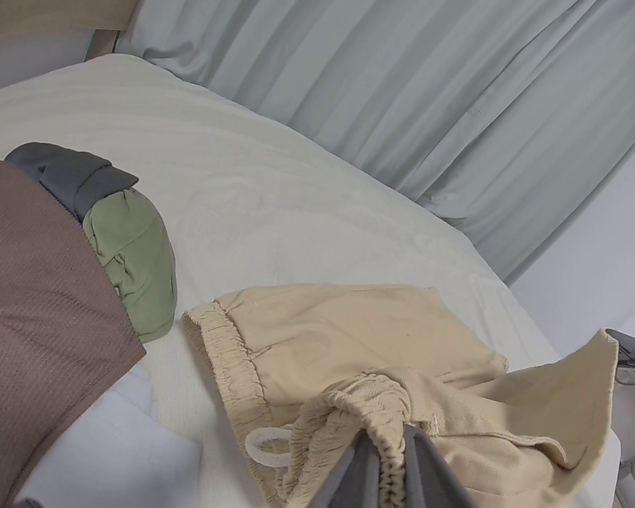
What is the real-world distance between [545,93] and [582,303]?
1585mm

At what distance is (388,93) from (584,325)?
85.16 inches

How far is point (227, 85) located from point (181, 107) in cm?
43.6

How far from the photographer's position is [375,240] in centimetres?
57.4

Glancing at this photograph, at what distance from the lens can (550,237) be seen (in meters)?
1.591

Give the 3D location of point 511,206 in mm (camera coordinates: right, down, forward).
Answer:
(1233, -353, 1425)

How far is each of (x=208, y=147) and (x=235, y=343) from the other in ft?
1.425

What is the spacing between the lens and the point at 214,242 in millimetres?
309

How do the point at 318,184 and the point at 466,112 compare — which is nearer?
the point at 318,184

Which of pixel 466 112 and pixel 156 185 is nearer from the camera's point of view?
pixel 156 185

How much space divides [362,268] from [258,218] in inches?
7.20

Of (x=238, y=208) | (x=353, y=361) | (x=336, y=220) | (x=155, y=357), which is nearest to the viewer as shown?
(x=155, y=357)

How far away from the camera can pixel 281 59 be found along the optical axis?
899mm

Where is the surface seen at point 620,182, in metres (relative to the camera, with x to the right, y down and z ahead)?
(2.240, -0.681, 1.165)

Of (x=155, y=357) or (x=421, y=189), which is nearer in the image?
(x=155, y=357)

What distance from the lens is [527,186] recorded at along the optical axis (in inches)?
52.25

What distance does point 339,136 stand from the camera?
112.0 centimetres

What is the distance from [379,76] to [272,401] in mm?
1174

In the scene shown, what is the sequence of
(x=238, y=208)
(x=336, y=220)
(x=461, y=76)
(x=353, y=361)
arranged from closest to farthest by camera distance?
(x=353, y=361), (x=238, y=208), (x=336, y=220), (x=461, y=76)

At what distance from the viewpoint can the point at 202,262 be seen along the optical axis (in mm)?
276

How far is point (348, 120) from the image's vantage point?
107.7 cm

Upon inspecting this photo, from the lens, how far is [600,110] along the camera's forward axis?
3.092 ft

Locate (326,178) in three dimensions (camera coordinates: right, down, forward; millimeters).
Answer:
(21, -217, 761)
